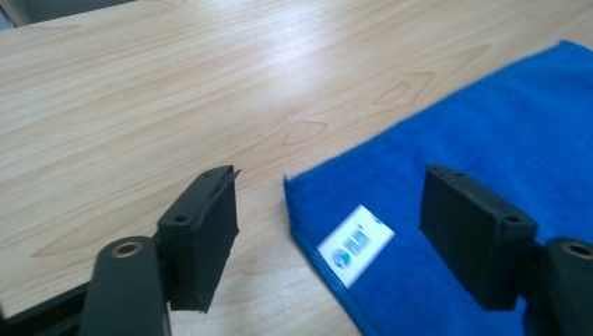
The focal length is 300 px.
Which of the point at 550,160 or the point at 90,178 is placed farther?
the point at 550,160

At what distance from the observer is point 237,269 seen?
0.134 m

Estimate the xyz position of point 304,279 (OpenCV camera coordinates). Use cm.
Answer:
(0.3, 4.9, 13.4)

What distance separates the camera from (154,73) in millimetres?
200

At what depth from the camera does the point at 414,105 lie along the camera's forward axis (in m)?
0.202

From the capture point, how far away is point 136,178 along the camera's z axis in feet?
0.511

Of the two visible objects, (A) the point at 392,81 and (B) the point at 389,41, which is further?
(B) the point at 389,41

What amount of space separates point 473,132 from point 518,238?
144 millimetres

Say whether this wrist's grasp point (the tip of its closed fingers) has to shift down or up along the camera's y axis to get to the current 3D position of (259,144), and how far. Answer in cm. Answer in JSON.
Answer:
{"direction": "up", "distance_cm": 2.1}

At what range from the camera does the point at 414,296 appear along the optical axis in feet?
0.435

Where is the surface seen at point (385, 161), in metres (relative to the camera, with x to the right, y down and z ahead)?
(0.050, -0.004, 0.172)

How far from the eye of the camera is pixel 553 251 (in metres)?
0.061

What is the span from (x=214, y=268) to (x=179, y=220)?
1.8 cm

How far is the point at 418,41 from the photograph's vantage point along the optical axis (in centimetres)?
24.4

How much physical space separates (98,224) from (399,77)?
204 millimetres

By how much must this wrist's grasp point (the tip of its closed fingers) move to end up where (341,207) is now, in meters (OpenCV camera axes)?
(0.013, 0.013, 0.041)

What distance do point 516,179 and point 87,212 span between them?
22.7cm

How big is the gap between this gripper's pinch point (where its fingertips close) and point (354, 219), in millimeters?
46

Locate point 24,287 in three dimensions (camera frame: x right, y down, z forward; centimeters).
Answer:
(-11.2, 4.9, 12.4)

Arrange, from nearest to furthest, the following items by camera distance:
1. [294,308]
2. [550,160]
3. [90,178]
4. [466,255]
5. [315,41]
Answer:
[466,255] → [294,308] → [90,178] → [550,160] → [315,41]

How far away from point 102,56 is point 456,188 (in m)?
0.229

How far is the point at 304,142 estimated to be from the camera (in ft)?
0.582

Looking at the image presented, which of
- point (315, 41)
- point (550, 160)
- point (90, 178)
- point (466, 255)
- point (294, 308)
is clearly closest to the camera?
point (466, 255)

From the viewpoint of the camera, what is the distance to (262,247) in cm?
14.1

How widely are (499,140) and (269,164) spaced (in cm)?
14.4

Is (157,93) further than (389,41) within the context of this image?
No

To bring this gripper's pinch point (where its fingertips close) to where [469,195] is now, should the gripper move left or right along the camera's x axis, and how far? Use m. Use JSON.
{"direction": "right", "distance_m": 0.035}
